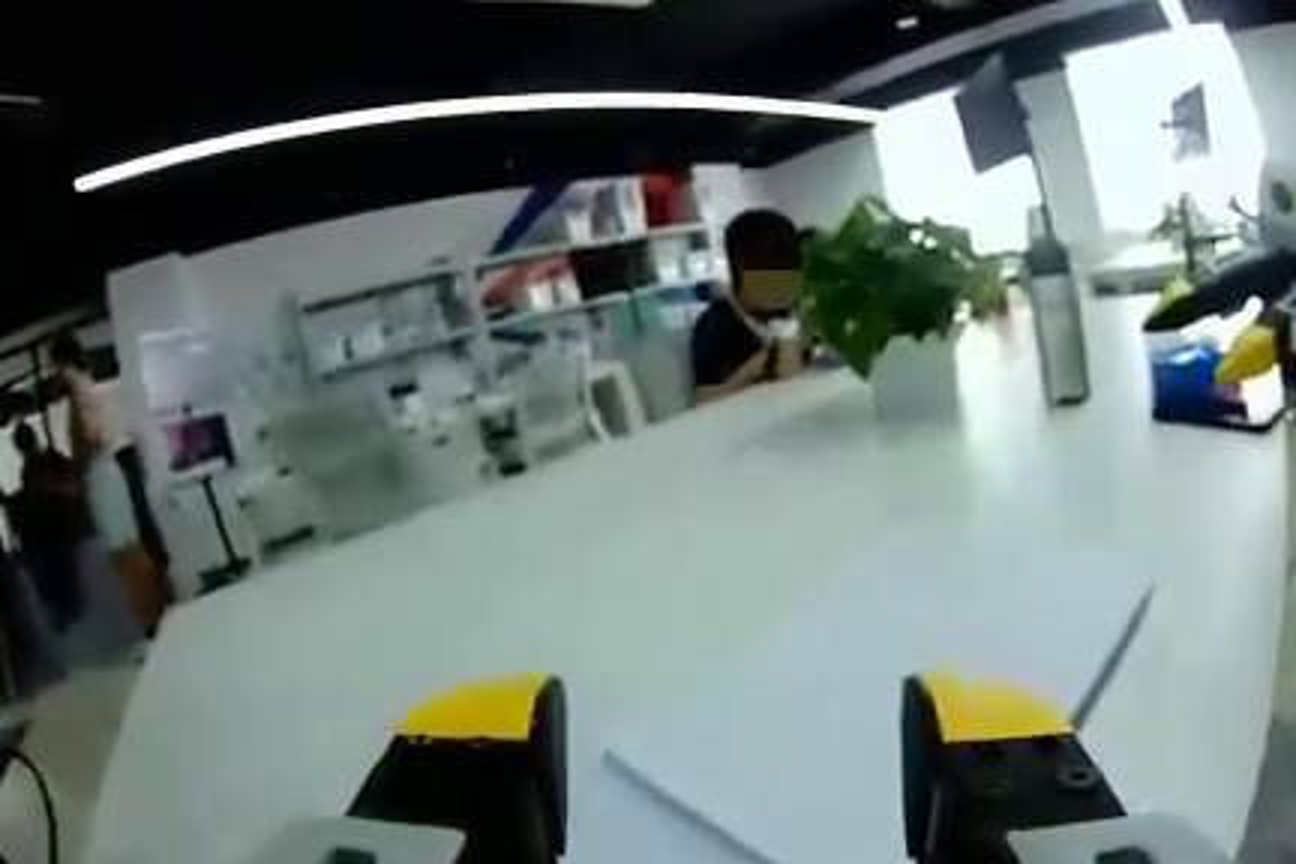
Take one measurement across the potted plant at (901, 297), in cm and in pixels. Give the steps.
Actual size ≈ 27.1 cm
Edge pixels: (840, 223), (953, 360)
Size in the image = √((953 − 840)² + (360 − 223)²) = 178 px
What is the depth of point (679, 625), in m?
0.491
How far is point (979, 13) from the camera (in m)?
4.225
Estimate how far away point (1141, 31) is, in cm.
372.1
